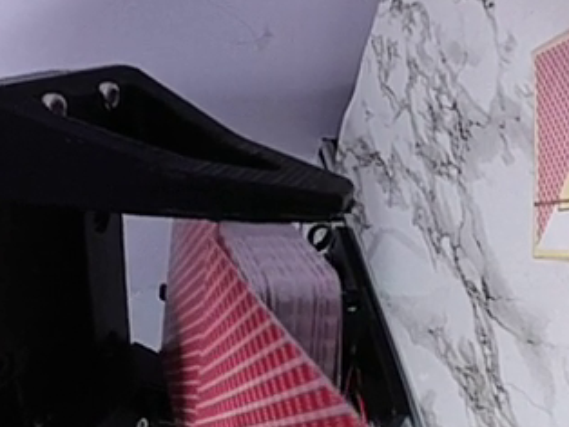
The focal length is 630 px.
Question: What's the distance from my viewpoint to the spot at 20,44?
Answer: 53.7 centimeters

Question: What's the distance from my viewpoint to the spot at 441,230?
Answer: 37.2 centimeters

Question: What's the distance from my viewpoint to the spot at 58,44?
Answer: 54.3 centimeters

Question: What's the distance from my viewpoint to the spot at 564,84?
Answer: 22.9 centimeters

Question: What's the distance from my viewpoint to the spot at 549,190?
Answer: 23.7 centimeters

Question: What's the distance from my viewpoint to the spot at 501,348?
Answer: 29.7 centimeters

